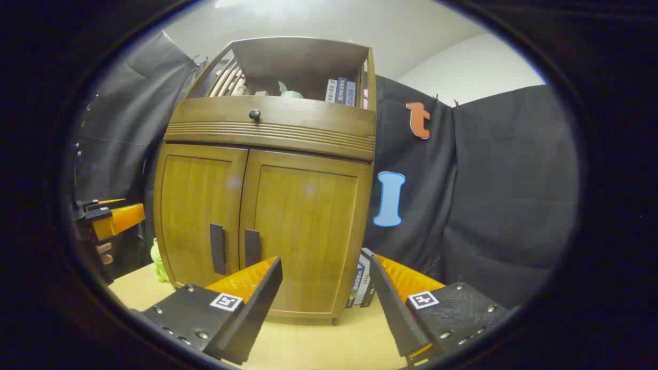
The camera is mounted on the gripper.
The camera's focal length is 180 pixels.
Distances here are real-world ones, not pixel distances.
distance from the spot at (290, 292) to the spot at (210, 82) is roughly 90.7 centimeters
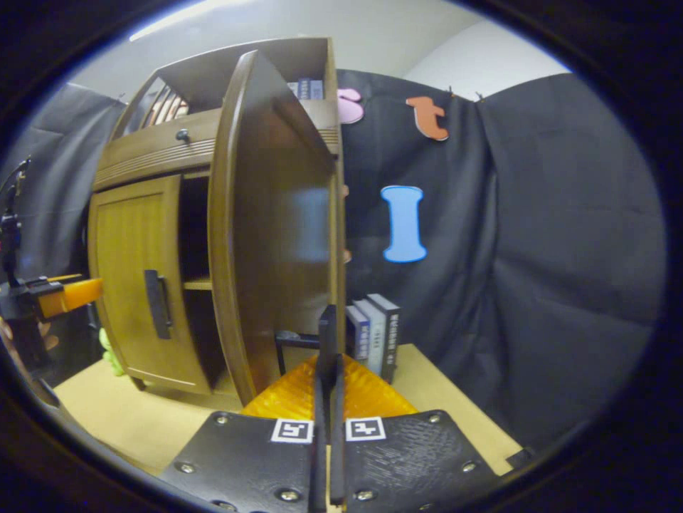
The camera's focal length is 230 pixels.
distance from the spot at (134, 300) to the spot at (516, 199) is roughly 147.8 centimeters
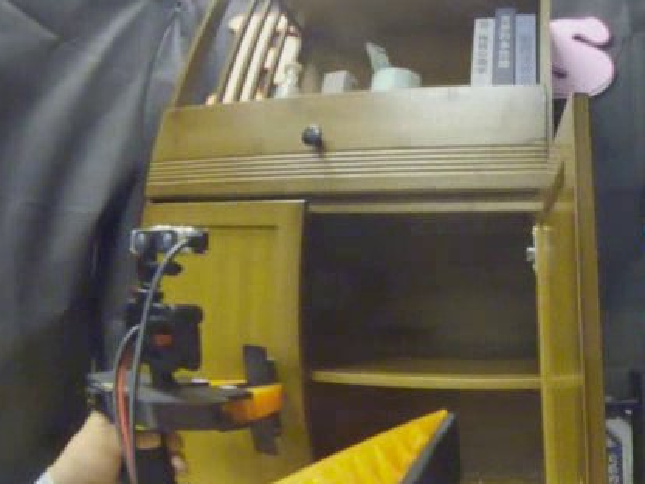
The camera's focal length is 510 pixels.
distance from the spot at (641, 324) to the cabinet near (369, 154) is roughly 78.1 centimeters
